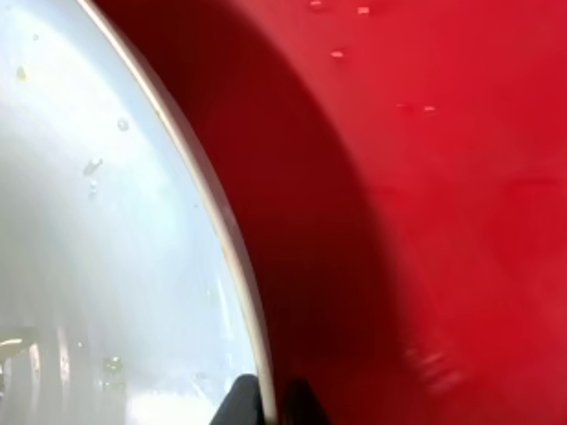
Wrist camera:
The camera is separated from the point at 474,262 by 89 mm.
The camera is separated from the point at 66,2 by 94 mm.
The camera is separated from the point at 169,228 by 98 mm.
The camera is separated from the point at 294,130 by 94 mm.
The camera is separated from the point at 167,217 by 97 mm.
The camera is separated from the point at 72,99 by 98 mm.
